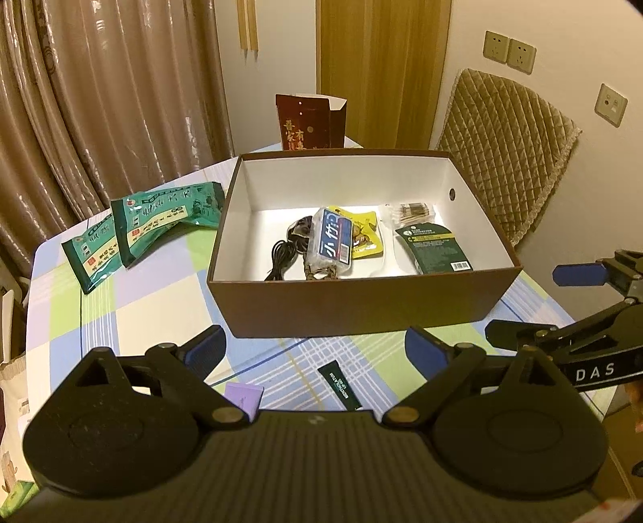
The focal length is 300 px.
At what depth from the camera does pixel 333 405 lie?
0.303 metres

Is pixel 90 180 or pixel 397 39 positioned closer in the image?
pixel 397 39

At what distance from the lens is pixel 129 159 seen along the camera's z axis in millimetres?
1191

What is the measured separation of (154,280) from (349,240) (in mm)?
302

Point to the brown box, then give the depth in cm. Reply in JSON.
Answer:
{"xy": [362, 306], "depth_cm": 30.6}

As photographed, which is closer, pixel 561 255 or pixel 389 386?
pixel 389 386

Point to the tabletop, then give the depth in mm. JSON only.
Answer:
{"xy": [169, 282], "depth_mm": 414}

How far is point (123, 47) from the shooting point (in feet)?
2.677

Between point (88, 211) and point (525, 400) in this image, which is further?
point (88, 211)

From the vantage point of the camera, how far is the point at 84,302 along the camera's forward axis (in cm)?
38.2

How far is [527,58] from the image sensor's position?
538mm

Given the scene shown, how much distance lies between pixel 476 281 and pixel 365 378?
0.166m

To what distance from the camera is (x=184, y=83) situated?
3.556 feet

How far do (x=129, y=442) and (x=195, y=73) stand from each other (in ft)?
4.701

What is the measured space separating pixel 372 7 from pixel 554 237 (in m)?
0.850

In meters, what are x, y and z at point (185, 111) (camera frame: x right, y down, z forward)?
(-0.610, -0.676, 1.186)

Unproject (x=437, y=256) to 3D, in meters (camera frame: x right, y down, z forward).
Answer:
(0.174, 0.000, 0.406)

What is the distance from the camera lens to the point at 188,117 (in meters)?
1.214

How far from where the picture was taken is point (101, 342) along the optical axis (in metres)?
0.340
